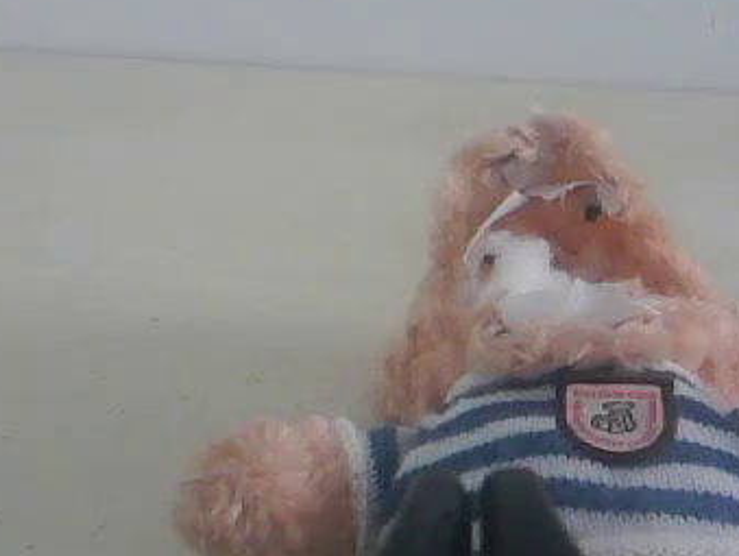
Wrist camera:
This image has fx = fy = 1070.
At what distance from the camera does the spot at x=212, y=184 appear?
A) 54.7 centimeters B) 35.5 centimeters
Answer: A)
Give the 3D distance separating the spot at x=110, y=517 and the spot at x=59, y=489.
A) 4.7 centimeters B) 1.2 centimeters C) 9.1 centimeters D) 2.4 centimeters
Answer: D)
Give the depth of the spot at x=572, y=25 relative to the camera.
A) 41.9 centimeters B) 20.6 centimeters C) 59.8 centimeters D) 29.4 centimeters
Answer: C)
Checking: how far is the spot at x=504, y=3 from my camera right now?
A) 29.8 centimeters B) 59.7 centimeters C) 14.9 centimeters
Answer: B)
